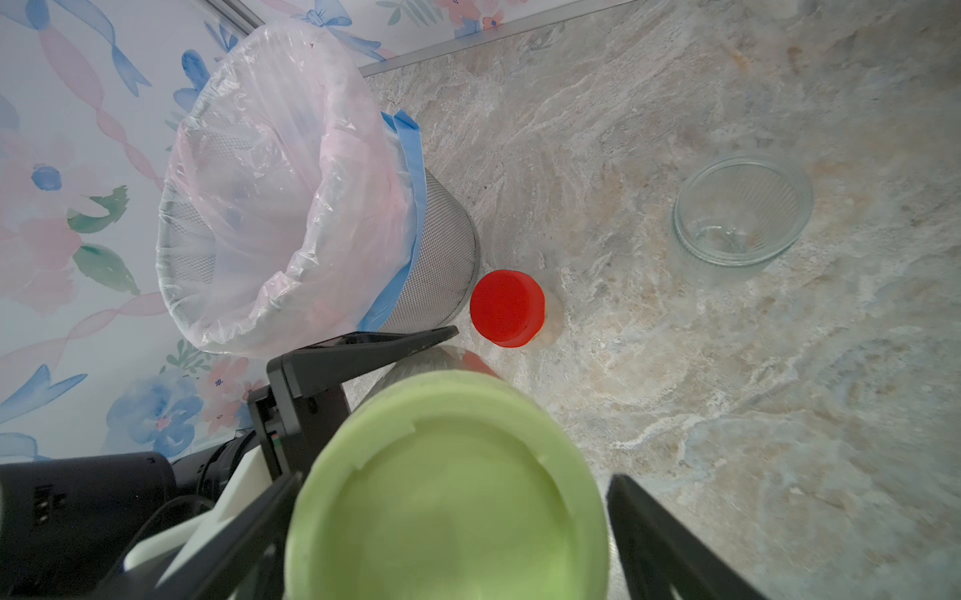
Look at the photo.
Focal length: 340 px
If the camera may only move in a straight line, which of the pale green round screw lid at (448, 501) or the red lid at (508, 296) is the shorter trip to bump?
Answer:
the pale green round screw lid
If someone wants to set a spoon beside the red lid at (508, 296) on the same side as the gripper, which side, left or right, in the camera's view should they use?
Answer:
left
